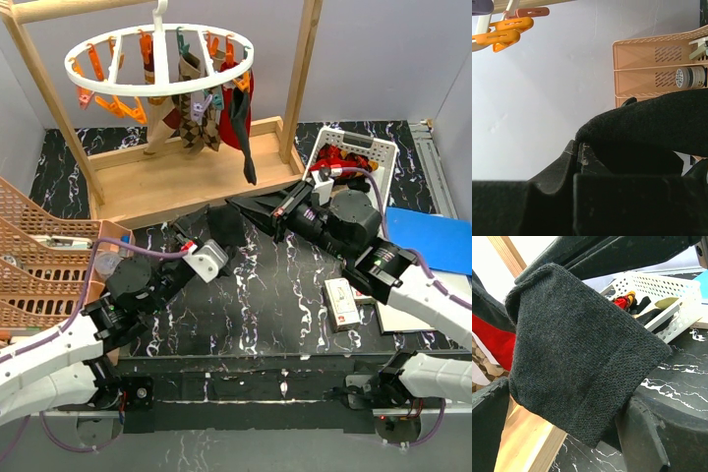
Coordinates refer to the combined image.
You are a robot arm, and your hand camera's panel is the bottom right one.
the dark grey sock near (x=579, y=349) camera depth: 10.2 cm.
side offset the dark grey sock near (x=579, y=349): Right: 1.0 cm.
